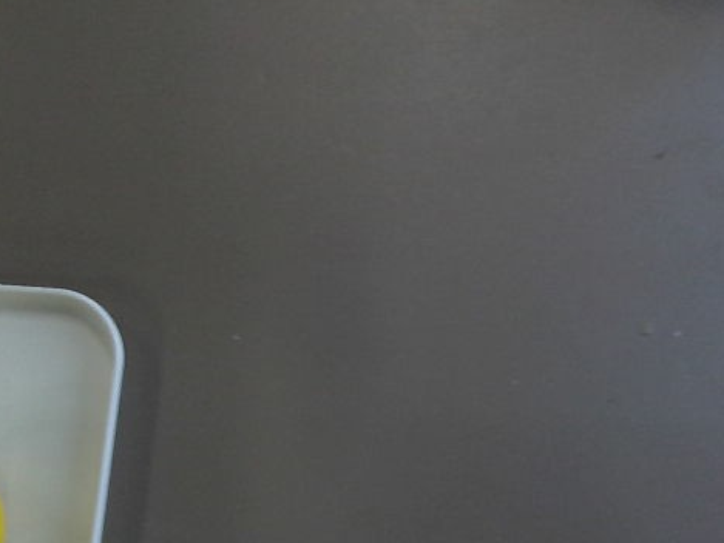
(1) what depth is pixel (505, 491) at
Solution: Pixel (505, 491) lies at roughly 35.4 centimetres from the camera.
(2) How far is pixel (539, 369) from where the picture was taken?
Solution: Looking through the camera, pixel (539, 369) is about 36.7 centimetres away.
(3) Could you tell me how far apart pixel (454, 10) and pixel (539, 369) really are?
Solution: Pixel (454, 10) and pixel (539, 369) sit about 20.0 centimetres from each other.
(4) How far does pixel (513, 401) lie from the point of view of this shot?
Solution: The distance between the lens and pixel (513, 401) is 36.3 centimetres.
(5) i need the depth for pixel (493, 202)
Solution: From where the picture was taken, pixel (493, 202) is about 38.0 centimetres away.
